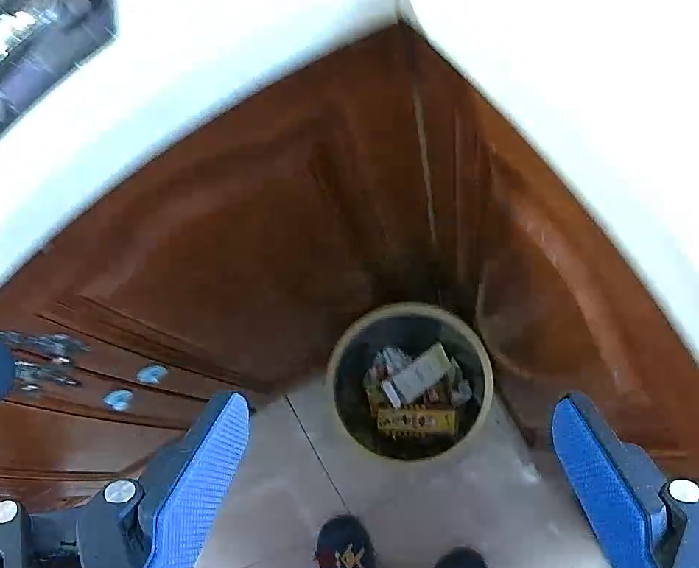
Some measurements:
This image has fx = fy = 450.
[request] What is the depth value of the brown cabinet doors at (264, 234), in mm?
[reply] 405 mm
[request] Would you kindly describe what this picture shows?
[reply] A gripper with blue pads is held above a tiled floor, where a round bin holding discarded packaging sits in the corner between brown wooden cabinets under a white countertop.
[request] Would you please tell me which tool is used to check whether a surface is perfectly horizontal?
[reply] A spirit level
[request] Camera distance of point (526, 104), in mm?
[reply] 173 mm
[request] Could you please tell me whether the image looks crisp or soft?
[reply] Rather soft, with some blur
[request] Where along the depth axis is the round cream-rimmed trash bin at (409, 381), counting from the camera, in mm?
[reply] 763 mm
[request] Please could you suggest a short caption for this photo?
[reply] Waste bin in a cabinet corner
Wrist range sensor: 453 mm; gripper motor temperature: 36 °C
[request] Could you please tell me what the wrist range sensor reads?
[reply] 453 mm
